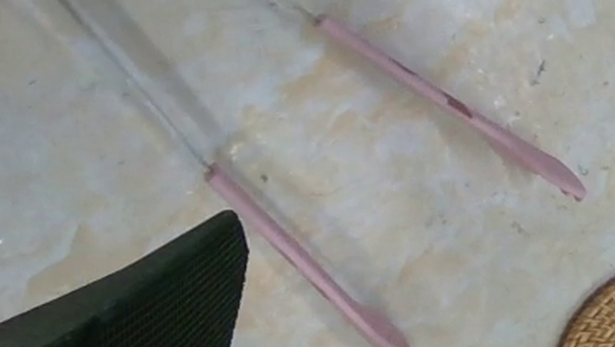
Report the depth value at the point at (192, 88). Roughly 267 millimeters from the viewpoint.
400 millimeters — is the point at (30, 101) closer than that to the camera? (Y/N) Y
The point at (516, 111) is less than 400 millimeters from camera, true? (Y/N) Y
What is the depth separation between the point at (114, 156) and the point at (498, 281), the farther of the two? About 45 millimeters further away.
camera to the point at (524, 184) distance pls It's 302 millimeters away.
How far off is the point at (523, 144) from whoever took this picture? 296 millimeters.
